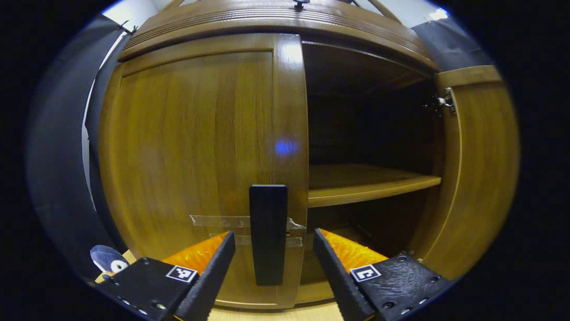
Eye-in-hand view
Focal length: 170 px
**Question:** Using depth, how far is the point at (x=251, y=273) from the dark upright handle at (x=267, y=233) in millimeters? Just the number.
**Answer:** 88

**Question:** What distance is the dark upright handle at (x=267, y=233) from the camera at in millimeters? Just the number.
**Answer:** 148

**Question:** how far the point at (x=393, y=144) from the point at (x=258, y=159)
Give it in millimeters. Just the number.
**Answer:** 352

**Question:** From the point at (x=259, y=270), how far is the point at (x=207, y=213) in millimeters? Just the number.
**Answer:** 98

**Question:** Depth estimate for the point at (x=251, y=273), please. Give it in millimeters. Just the number.
**Answer:** 165

**Question:** Which is nearer to the camera, would you say: the point at (x=207, y=213) or the point at (x=363, y=250)?
**Answer:** point at (x=363, y=250)

**Question:** Does the point at (x=393, y=144) sit beyond the 200 millimeters mark from the camera? Write 1 for yes and 0 for no.
**Answer:** 1

**Question:** Tell me the distance from the camera to the point at (x=333, y=118). Give it in millimeters. Just the number.
**Answer:** 503

